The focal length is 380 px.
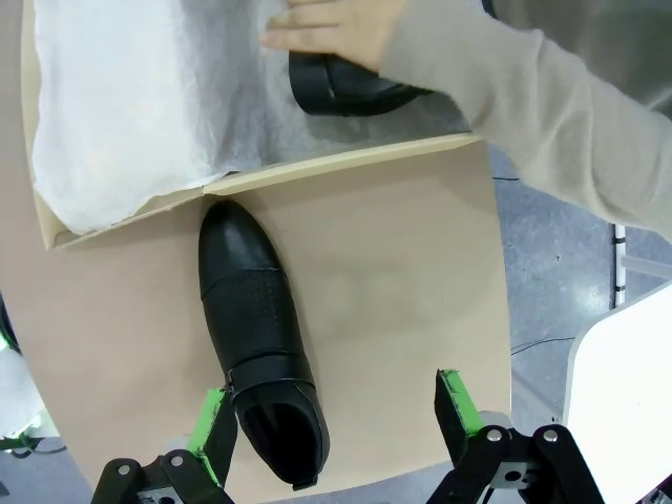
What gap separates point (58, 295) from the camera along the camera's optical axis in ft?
1.167

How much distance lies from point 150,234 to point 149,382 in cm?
16.7

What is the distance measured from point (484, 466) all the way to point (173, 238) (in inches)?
13.74

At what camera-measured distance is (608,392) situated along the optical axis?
45.6 centimetres

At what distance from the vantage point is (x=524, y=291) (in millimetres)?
1394

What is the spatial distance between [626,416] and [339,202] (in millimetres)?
597

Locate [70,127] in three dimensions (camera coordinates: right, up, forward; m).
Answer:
(-0.263, 0.134, 0.300)

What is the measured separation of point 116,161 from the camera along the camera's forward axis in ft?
0.888

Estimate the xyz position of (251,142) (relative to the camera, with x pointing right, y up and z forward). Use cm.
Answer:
(-6.4, 9.3, 28.1)

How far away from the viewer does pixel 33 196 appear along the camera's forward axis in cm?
33.3

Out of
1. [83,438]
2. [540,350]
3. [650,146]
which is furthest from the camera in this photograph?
[540,350]

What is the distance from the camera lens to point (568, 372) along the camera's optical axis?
0.448m

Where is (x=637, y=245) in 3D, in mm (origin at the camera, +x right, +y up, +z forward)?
(1441, 82, 1412)

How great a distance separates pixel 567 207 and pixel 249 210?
4.758 ft

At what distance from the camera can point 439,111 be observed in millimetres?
355

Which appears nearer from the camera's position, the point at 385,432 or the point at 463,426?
the point at 463,426

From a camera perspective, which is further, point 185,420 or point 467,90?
point 185,420

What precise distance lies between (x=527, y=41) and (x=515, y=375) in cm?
81.0

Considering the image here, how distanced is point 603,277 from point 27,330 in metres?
1.912

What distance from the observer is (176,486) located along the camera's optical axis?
79 mm

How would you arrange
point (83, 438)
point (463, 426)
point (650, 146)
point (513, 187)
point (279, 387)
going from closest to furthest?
point (463, 426) → point (650, 146) → point (279, 387) → point (83, 438) → point (513, 187)

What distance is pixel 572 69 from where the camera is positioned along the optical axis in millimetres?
189
